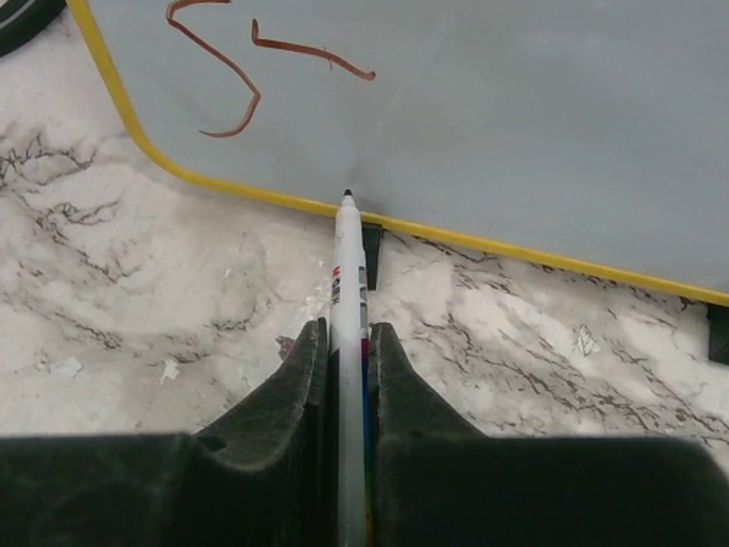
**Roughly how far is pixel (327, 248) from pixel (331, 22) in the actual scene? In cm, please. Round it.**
about 10 centimeters

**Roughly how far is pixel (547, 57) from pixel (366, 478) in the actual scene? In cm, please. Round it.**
about 11 centimeters

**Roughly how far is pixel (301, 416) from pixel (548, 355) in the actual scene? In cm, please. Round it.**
about 15 centimeters

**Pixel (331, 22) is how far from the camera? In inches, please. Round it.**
about 6 inches

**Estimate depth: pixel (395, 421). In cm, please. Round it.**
about 8 centimeters

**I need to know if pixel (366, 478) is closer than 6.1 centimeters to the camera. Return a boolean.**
false

